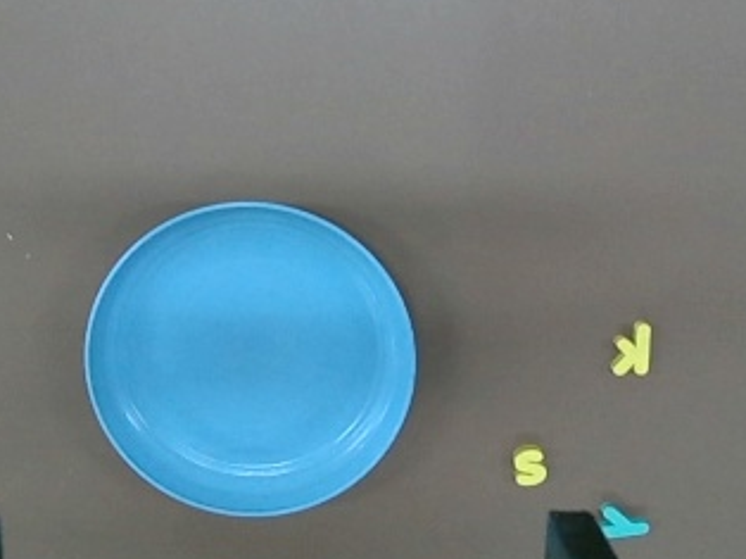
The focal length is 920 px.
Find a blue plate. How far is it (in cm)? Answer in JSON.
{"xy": [250, 357], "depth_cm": 57.0}
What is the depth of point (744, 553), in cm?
60.0
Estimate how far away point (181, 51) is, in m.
0.54
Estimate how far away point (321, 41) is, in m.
0.54
